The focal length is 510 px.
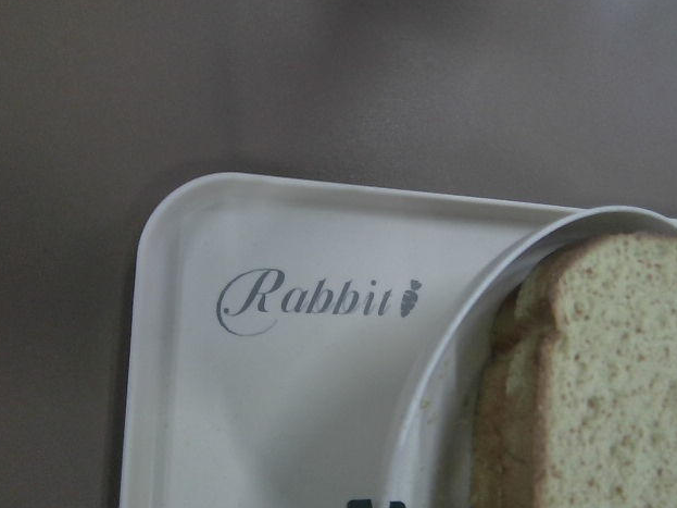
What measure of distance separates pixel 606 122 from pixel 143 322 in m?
0.246

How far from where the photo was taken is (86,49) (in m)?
0.198

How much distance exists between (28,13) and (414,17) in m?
0.162

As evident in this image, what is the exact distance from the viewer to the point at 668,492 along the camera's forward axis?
170 mm

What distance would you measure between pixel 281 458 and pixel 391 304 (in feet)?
0.258

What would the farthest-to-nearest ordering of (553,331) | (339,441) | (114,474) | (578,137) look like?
(578,137)
(339,441)
(114,474)
(553,331)

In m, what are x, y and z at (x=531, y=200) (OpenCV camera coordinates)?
(0.095, -0.026, 0.248)

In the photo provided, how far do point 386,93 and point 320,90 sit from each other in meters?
0.031

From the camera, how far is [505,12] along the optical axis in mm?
253

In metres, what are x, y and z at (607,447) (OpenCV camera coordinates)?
(0.089, 0.064, 0.165)

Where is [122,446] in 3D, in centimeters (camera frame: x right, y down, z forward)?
(-8.1, 7.2, 18.9)

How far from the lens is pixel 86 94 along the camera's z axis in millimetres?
196

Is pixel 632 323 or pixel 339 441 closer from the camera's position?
pixel 632 323

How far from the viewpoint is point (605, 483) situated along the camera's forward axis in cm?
16.3

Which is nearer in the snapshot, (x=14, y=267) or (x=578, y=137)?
(x=14, y=267)

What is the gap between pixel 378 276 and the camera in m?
0.222

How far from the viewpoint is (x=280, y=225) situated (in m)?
0.212

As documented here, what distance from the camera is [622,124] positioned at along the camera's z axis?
10.53 inches

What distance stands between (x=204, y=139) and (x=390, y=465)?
0.467 feet

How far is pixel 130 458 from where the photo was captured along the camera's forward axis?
0.187m

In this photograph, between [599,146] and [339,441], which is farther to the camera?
[599,146]

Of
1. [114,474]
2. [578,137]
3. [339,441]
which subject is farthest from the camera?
[578,137]

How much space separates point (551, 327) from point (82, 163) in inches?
7.11
